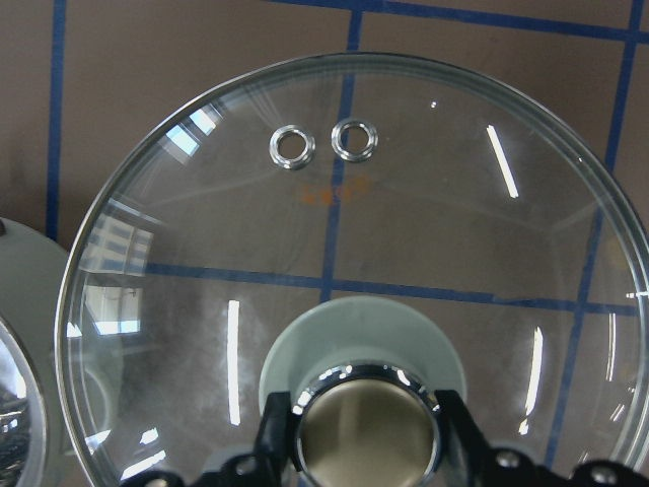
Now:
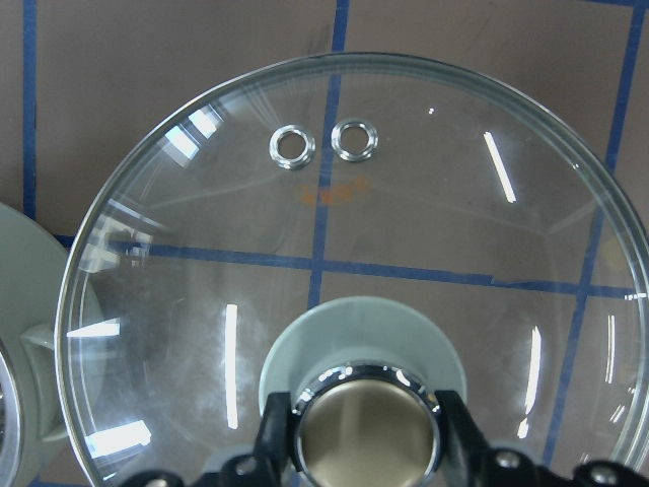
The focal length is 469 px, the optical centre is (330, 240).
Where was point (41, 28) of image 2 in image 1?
[68, 63]
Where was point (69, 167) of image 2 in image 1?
[90, 192]
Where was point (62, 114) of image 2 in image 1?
[85, 142]
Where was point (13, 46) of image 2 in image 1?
[41, 78]
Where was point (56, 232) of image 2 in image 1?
hidden
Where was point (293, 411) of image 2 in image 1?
moved
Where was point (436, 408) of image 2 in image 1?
moved
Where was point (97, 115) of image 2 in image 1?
[119, 143]
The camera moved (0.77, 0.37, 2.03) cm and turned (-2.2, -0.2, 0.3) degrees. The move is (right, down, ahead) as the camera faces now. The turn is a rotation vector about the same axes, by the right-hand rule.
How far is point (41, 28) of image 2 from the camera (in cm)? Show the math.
Match in image 1: (68, 63)
Lens distortion: small
With the camera's turn undone = (68, 63) rotated by (2.2, 0.2, -0.3) degrees = (65, 44)
Disparity in x = 65 - 41 = 24 px
Pixels from centre = 65 - 330 = -265 px
Depth = (focal length * move right - pixels from centre * move ahead) / disparity = (469 * 0.77 - (-265) * 2.03) / 24 = (361.13 - (-537.95)) / 24 = 899.08 / 24 = 37.5 cm
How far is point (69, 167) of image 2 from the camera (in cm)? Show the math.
Match in image 1: (90, 192)
Lens distortion: small
With the camera's turn undone = (90, 192) rotated by (2.2, 0.2, -0.3) degrees = (91, 175)
Disparity in x = 91 - 69 = 22 px
Pixels from centre = 91 - 330 = -239 px
Depth = (focal length * move right - pixels from centre * move ahead) / disparity = (469 * 0.77 - (-239) * 2.03) / 22 = (361.13 - (-485.17)) / 22 = 846.3 / 22 = 38.5 cm
